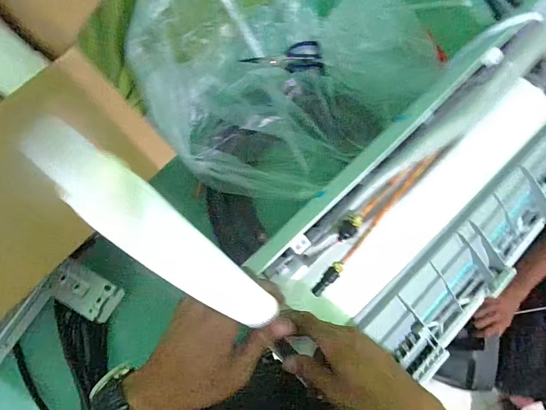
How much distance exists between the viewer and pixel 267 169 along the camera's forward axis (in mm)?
662

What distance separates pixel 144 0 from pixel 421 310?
677mm

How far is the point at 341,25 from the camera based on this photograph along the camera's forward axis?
2.422 ft

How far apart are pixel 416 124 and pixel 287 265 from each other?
25.1 cm

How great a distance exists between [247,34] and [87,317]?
60.0 centimetres

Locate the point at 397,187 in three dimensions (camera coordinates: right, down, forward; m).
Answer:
(0.159, -0.022, 0.455)

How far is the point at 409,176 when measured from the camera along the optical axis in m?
0.461

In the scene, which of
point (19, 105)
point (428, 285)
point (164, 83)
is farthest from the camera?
point (164, 83)

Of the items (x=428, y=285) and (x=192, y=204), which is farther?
(x=192, y=204)

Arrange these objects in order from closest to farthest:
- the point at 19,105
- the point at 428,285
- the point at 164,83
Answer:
1. the point at 19,105
2. the point at 428,285
3. the point at 164,83

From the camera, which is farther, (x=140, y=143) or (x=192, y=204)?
(x=192, y=204)

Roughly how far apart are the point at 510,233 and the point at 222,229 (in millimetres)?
478

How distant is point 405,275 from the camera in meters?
0.476

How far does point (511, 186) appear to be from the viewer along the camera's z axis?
0.533 m

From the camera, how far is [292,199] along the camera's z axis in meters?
0.660

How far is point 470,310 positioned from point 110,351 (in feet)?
1.923

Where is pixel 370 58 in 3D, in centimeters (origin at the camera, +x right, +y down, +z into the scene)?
(19.8, -29.7, 72.3)

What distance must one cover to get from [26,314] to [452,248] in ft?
2.136

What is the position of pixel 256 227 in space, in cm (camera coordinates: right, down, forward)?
(-3.2, 4.2, 67.6)

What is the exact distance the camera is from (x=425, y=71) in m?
0.724

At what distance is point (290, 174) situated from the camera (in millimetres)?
656

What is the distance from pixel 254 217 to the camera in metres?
0.674
